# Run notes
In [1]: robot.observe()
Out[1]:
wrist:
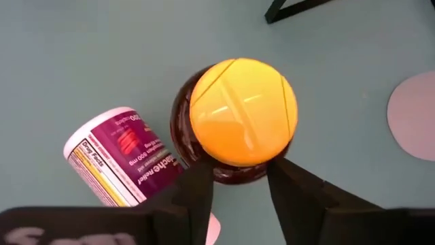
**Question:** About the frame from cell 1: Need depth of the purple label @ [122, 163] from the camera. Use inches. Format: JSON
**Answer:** {"estimate_in": 6.1}

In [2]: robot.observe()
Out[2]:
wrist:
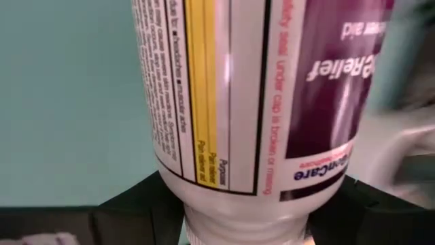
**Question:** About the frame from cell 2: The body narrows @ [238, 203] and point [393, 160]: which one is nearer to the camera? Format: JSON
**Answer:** {"estimate": "body narrows @ [238, 203]"}

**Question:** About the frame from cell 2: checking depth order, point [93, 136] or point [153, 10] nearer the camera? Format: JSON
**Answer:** {"estimate": "point [153, 10]"}

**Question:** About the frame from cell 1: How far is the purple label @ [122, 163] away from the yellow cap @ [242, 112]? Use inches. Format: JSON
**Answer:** {"estimate_in": 4.2}

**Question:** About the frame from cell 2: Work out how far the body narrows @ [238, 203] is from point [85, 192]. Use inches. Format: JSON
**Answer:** {"estimate_in": 6.0}

